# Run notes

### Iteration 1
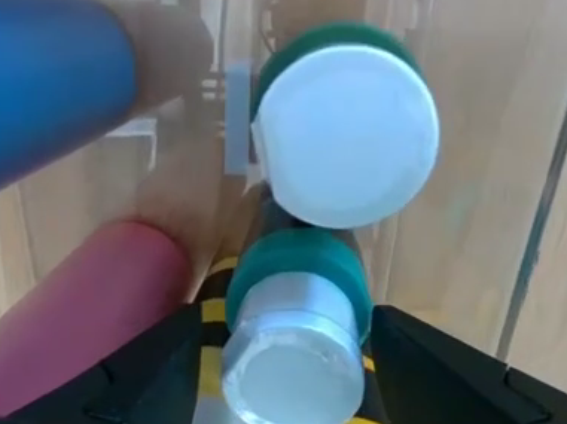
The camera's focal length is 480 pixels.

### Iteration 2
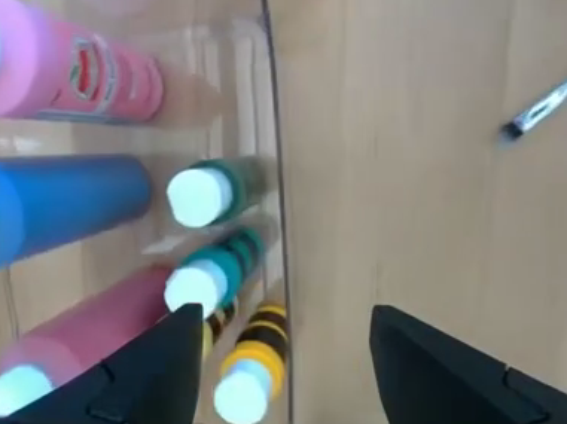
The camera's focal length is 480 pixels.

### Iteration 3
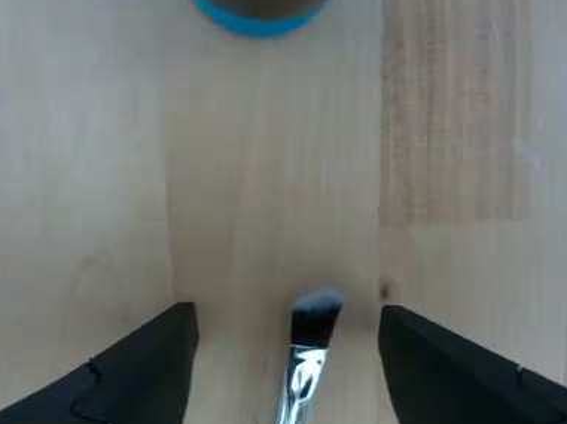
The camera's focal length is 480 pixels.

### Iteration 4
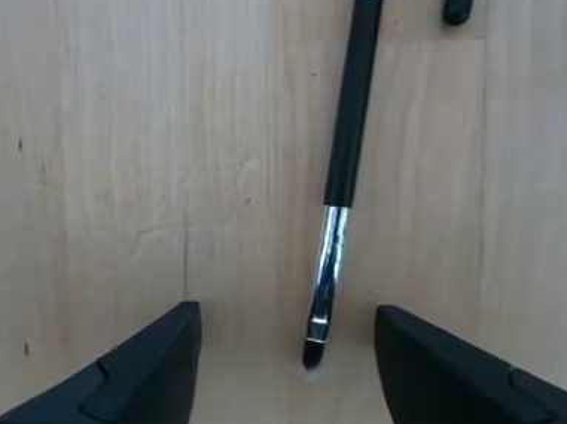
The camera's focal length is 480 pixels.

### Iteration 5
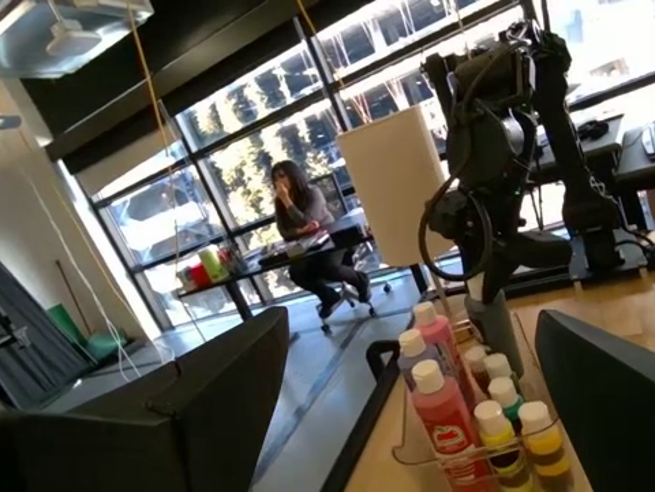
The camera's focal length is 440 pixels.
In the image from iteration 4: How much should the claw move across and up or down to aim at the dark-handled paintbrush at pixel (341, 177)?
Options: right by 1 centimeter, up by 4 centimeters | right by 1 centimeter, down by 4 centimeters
right by 1 centimeter, up by 4 centimeters
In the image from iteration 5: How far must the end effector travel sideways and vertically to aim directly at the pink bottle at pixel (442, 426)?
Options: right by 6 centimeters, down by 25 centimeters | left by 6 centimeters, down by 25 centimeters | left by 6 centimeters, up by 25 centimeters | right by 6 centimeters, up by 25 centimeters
right by 6 centimeters, down by 25 centimeters
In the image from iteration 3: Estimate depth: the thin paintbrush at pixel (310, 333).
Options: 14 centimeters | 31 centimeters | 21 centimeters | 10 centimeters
10 centimeters
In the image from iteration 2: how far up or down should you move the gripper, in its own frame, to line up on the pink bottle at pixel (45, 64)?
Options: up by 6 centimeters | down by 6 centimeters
up by 6 centimeters
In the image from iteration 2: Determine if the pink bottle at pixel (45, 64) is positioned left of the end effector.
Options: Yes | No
Yes
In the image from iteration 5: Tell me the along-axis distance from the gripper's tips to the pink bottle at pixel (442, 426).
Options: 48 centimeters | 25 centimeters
25 centimeters
